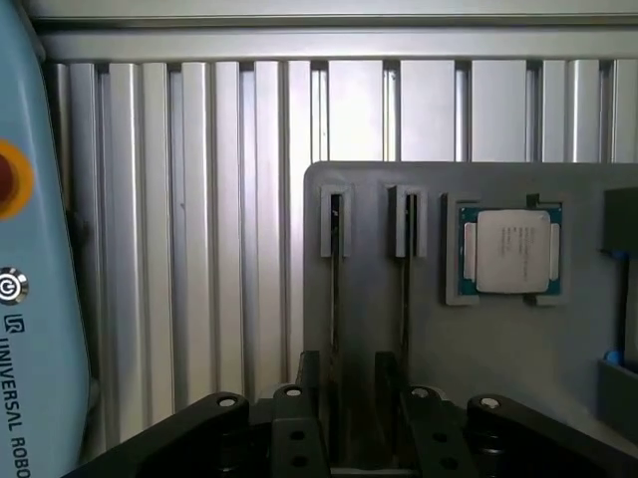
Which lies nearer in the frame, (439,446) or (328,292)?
(439,446)

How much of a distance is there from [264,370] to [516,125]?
0.645ft

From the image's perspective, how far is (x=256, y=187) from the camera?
0.720 ft

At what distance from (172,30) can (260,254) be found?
0.443 ft

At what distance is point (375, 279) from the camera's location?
0.212m

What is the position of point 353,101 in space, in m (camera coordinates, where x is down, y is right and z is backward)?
(-0.079, 0.019, -0.216)

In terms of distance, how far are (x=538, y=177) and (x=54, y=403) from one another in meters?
0.271

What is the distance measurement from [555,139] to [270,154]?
0.523 ft

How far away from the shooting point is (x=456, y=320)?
0.697 feet

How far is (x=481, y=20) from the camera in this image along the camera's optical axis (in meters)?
0.217

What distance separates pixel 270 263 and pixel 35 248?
0.112 m

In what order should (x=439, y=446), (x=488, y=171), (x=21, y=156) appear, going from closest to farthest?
1. (x=439, y=446)
2. (x=21, y=156)
3. (x=488, y=171)

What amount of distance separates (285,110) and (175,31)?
7.6cm

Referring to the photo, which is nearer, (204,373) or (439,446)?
(439,446)

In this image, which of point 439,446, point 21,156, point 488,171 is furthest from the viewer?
point 488,171

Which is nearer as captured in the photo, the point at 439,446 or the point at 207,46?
the point at 439,446

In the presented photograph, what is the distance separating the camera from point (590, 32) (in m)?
0.216

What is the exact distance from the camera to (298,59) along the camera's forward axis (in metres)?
0.216

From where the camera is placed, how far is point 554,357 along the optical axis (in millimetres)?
213

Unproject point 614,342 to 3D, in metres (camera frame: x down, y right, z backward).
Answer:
(0.054, 0.163, -0.213)

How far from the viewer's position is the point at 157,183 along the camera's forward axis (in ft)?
0.716

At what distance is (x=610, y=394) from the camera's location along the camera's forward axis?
0.204 m

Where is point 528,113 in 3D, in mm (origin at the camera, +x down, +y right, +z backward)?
(-74, 119, -220)
